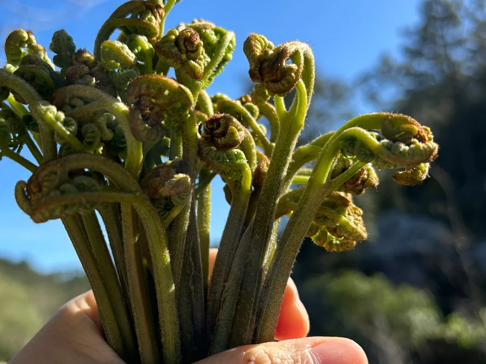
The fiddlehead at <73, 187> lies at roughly 19 cm from the camera.
